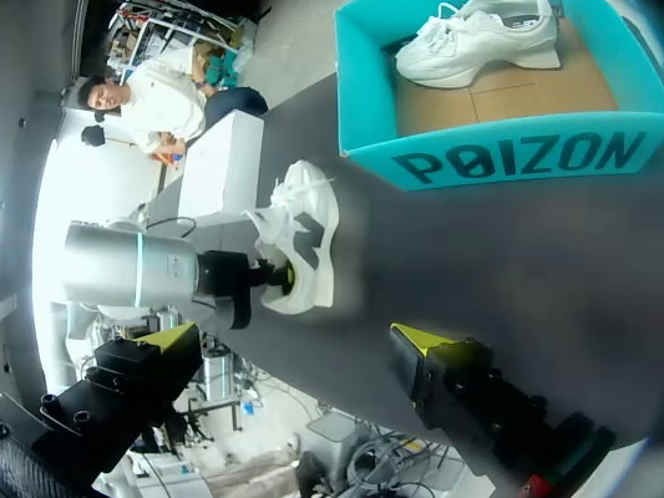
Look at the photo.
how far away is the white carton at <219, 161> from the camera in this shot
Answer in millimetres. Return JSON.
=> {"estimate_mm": 621}
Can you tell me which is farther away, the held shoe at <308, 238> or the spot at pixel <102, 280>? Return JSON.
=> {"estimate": "held shoe at <308, 238>"}
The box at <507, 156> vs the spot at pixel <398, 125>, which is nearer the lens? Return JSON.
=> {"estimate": "box at <507, 156>"}
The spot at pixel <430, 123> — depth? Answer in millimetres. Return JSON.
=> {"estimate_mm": 357}
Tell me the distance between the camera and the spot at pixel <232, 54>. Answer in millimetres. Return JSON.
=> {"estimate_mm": 2469}
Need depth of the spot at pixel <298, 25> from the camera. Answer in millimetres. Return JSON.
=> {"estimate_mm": 1854}
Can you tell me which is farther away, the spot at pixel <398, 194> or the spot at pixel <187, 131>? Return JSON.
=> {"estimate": "spot at pixel <187, 131>"}
